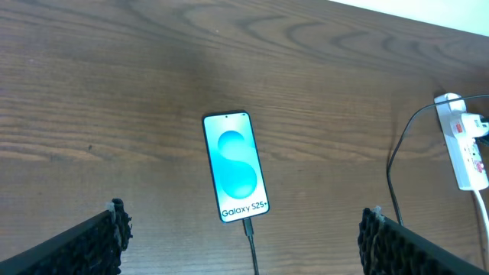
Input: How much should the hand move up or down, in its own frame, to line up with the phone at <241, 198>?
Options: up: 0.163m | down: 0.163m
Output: down: 0.163m
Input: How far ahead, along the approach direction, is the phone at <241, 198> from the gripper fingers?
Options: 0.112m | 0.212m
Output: 0.212m
